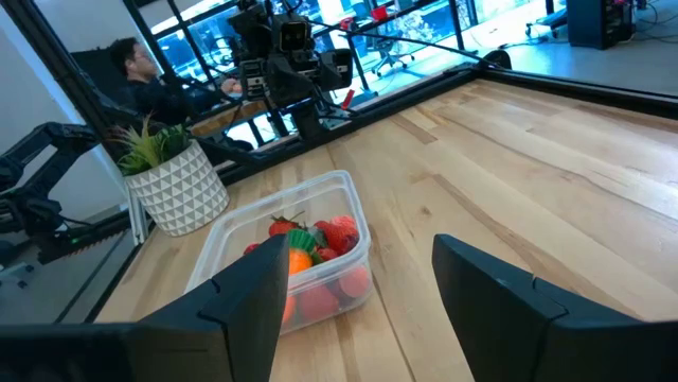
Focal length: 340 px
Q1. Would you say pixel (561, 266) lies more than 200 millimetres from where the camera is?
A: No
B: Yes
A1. B

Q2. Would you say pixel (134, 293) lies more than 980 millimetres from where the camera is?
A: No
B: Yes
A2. A

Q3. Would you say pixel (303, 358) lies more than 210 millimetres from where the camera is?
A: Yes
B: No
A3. A

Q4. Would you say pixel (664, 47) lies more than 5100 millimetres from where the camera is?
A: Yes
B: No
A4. B

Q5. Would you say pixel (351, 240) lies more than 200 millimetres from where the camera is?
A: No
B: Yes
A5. B

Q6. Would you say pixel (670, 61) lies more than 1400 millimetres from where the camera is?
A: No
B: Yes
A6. B

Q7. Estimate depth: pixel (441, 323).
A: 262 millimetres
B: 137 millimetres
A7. A

